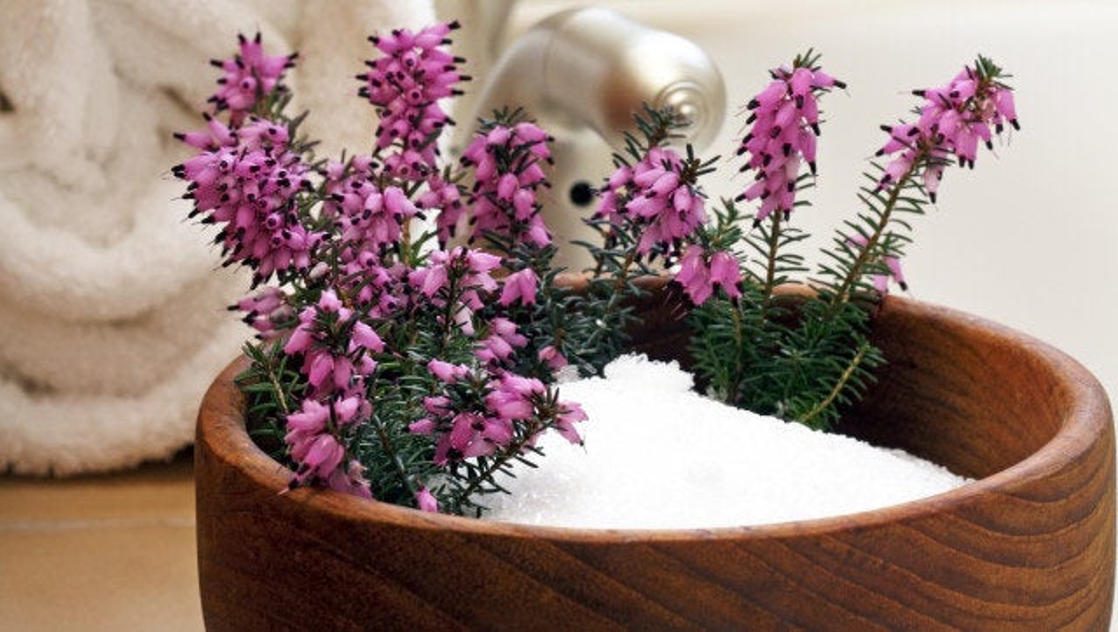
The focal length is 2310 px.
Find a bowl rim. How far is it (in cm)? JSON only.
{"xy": [1007, 479], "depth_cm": 40.9}
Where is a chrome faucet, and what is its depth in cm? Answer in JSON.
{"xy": [596, 102], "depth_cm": 72.7}
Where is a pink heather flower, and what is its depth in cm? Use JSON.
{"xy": [783, 137], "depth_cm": 47.3}
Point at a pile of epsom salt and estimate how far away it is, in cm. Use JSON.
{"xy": [697, 461], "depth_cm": 45.5}
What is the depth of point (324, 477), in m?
0.410
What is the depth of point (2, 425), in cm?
74.6
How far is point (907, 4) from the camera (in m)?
0.990
